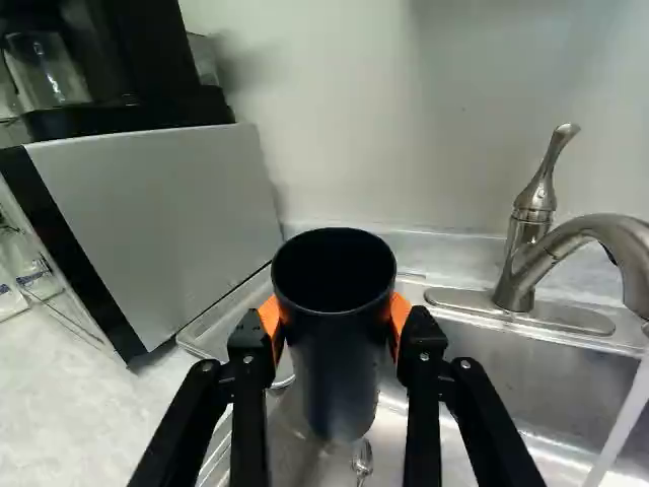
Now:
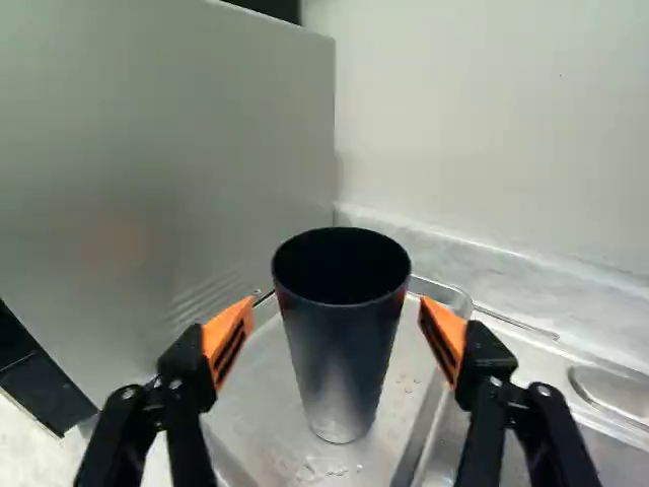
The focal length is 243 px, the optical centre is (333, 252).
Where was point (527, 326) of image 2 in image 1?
[409, 274]
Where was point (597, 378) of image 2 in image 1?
[439, 292]
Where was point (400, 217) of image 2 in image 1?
[324, 221]
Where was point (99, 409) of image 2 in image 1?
[148, 351]
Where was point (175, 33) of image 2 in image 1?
[166, 152]
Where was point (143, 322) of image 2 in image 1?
[167, 299]
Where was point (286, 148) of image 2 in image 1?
[235, 192]
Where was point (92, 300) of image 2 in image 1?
[142, 285]
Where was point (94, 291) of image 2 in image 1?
[143, 280]
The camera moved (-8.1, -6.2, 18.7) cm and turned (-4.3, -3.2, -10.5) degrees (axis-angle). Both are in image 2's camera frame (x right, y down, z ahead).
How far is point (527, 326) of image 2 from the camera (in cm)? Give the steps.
Match in image 1: (409, 274)
Lens distortion: small
Corrected for the turn = (409, 274) rotated by (4.3, 3.2, 10.5) degrees = (420, 271)
Disparity in x = 420 - 527 = -107 px
Pixels from centre = 420 - 333 = 87 px
Depth = (focal length * move right - pixels from centre * move ahead) / disparity = (243 * (-8.1) - 87 * 18.7) / (-107) = (-1968.3 - 1626.9) / (-107) = -3595.2 / (-107) = 33.6 cm
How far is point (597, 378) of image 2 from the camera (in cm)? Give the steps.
Match in image 1: (439, 292)
Lens distortion: too large to triangulate
Depth by eye: about 25.5 cm
